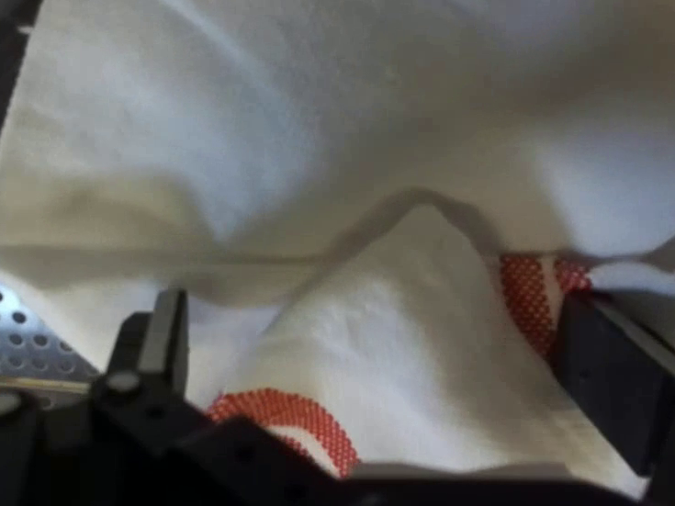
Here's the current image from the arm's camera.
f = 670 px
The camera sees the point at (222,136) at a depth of 14.2 cm.
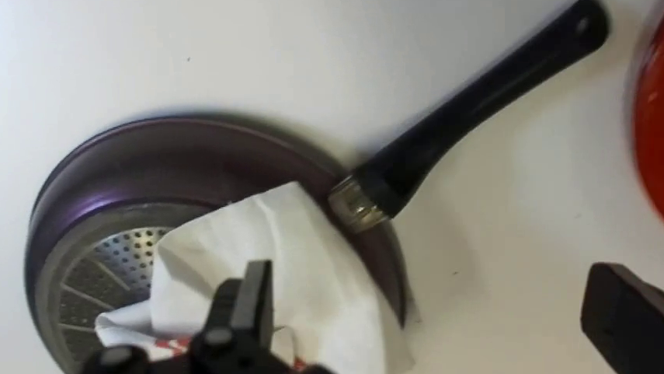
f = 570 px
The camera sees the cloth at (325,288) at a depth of 35.2 cm.
